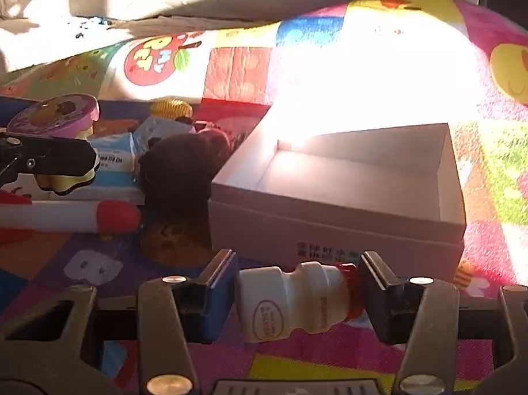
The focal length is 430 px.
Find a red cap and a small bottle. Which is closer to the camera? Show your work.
Red cap: at (116, 218), depth ≈ 34.2 cm
Small bottle: at (311, 298), depth ≈ 11.2 cm
Comparison: 11.2 < 34.2
Closer: small bottle
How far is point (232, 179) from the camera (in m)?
0.346
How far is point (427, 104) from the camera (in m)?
0.566
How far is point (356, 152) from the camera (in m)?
0.485
